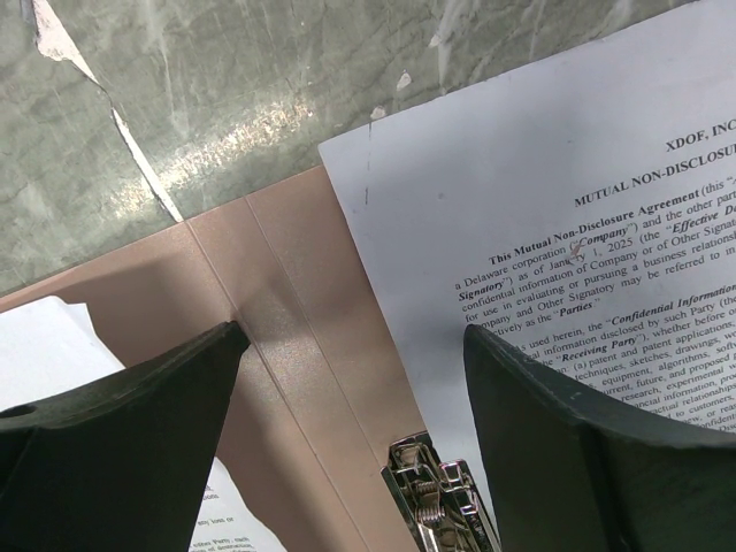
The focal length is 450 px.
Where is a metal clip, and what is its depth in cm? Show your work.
Pixel: (435, 495)
Edge pixels: (404, 518), (474, 484)
Apparent size = sqrt((474 - 404)**2 + (518 - 484)**2) = 78 px
Physical size ~ 3.2 cm
Depth = focal length * physical size / apparent size = 450 * 3.2 / 78 = 18.5 cm
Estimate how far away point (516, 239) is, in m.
0.138
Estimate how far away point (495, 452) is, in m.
0.112
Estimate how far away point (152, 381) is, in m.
0.092
